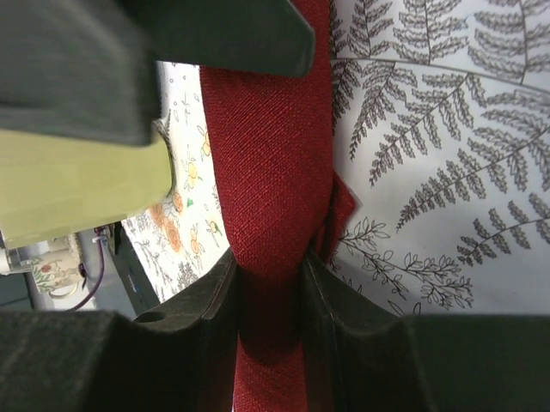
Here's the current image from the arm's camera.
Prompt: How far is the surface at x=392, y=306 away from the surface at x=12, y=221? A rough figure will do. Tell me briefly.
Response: Just about 21 cm.

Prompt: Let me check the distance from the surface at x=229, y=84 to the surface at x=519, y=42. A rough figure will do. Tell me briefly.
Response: About 8 cm.

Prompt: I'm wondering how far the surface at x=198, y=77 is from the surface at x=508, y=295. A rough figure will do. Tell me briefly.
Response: Somewhere around 19 cm.

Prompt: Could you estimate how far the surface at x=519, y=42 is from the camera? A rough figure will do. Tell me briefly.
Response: The surface at x=519, y=42 sits about 8 cm away.

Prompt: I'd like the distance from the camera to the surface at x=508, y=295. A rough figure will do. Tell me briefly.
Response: It's 9 cm away.

